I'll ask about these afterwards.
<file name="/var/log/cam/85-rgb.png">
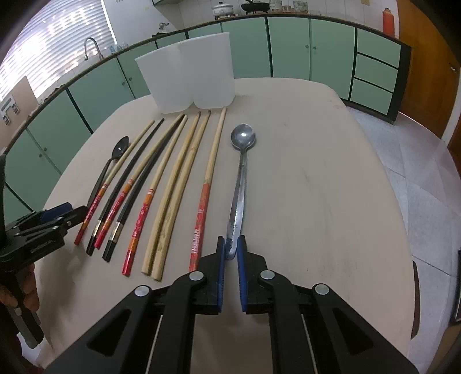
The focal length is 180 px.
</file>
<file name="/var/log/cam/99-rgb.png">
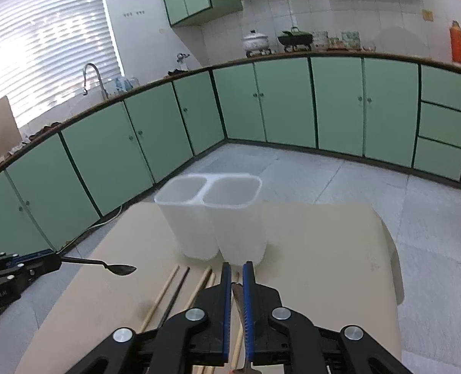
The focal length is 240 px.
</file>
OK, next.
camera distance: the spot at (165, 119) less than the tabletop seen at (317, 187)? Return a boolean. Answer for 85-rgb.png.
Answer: False
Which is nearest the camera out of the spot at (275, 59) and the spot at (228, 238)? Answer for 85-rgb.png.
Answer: spot at (228, 238)
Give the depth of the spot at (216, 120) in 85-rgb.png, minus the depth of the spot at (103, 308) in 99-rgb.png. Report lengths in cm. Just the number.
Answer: -7.7
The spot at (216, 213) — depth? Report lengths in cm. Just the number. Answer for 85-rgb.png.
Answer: 14.3
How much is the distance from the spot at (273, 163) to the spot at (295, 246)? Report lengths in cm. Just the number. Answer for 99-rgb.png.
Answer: 139.2
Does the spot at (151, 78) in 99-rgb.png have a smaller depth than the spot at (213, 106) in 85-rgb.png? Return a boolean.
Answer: False
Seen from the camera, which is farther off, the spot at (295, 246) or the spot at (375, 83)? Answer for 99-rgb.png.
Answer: spot at (375, 83)
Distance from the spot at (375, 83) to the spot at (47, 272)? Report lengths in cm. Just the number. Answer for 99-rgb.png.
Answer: 159.0
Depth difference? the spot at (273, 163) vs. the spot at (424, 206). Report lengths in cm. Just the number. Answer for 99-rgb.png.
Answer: 73.0
